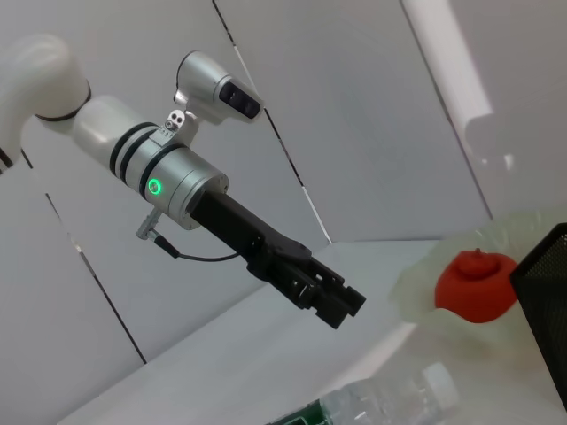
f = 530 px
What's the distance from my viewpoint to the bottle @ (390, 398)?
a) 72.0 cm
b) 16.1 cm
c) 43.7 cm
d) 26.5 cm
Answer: c
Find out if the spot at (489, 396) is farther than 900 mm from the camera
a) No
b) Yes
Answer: a
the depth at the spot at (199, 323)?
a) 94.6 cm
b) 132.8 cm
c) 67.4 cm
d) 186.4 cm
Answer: a
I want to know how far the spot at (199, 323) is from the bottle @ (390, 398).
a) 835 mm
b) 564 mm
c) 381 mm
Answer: b
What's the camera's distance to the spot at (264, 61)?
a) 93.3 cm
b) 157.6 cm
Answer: a
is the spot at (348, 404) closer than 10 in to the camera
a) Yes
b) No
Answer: b
